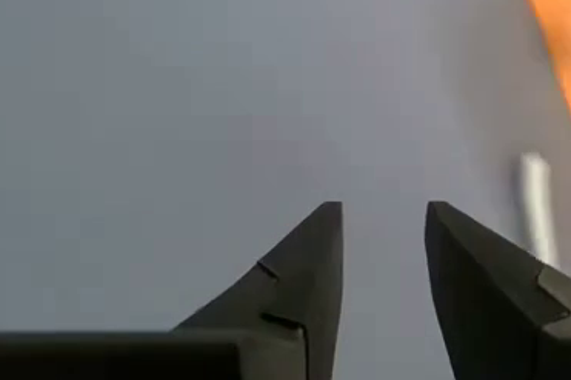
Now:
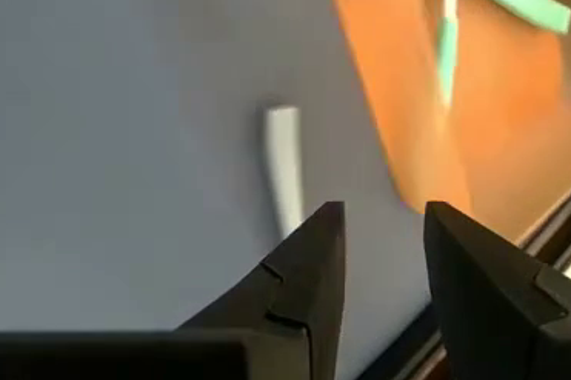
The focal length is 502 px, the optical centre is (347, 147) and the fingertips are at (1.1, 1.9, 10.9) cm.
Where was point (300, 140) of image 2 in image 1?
[546, 189]
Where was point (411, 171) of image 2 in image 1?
out of view
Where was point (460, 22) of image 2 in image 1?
out of view
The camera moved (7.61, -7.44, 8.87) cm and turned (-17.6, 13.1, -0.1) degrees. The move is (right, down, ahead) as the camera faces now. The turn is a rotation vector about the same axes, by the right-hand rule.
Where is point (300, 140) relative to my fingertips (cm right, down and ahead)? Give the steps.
In image 1: (546, 189)
Lens distortion: small
Corrected for the turn = (546, 189) rotated by (17.6, -13.1, 0.1) degrees = (424, 35)
Disparity in x = 424 − 300 = 124 px
Pixels from centre = 424 − 347 = 77 px
Depth = (focal length × move right − pixels from centre × move ahead) / disparity = (502 × 7.61 − 77 × 8.87) / 124 = (3820.22 − 682.99) / 124 = 3137.23 / 124 = 25.3 cm
Right of the camera = (x − centre x) × depth / focal length = (300 − 347) × 25.3 / 502 = -2.4 cm
Down from the camera = (y − centre y) × depth / focal length = (140 − 147) × 25.3 / 502 = -0.4 cm
Offset = (right, down, depth) − fingertips = (-2.4, -0.4, 25.3) − (1.1, 1.9, 10.9) = (-3.5, -2.3, 14.4) cm
Is that point where the fingertips would close? no
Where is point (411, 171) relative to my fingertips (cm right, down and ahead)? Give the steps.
In image 1: out of view, so can't triangulate
Depth ≈ 28.2 cm
Right of the camera = (x − centre x) × depth / focal length = (411 − 347) × 28.2 / 502 = 3.6 cm
Down from the camera = (y − centre y) × depth / focal length = (171 − 147) × 28.2 / 502 = 1.3 cm
Offset = (right, down, depth) − fingertips = (3.6, 1.3, 28.2) − (1.1, 1.9, 10.9) = (2.5, -0.6, 17.3) cm
Is that point where the fingertips would close? no
